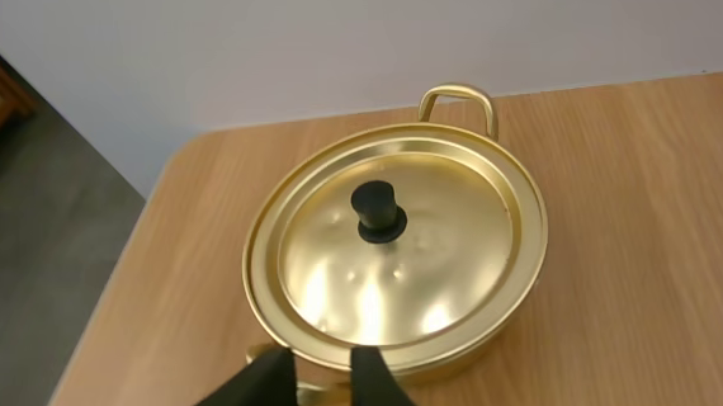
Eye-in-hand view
(1) Which one is the better candidate to cover up the other by being placed over it, the black knob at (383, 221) or the lid?
Solution: The lid
(2) Two boxes are each made to snugly fit one item, the black knob or the lid. Which box is made for the black knob, the smaller box or the bigger box?
Solution: The smaller box
